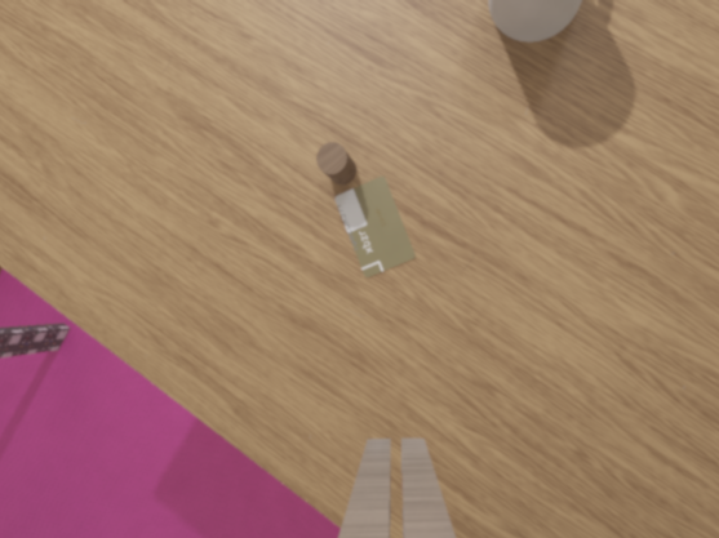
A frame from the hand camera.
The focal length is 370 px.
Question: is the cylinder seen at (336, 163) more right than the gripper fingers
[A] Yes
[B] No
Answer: [B]

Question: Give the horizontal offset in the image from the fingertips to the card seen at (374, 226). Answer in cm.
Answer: Left by 1.9cm.

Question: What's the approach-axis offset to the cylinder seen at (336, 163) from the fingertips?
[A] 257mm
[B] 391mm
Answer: [A]

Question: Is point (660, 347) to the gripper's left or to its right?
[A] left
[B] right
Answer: [B]

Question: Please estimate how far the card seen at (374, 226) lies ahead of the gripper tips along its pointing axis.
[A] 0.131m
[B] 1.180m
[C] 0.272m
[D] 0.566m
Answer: [C]

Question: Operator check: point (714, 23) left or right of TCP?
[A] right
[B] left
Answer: [A]

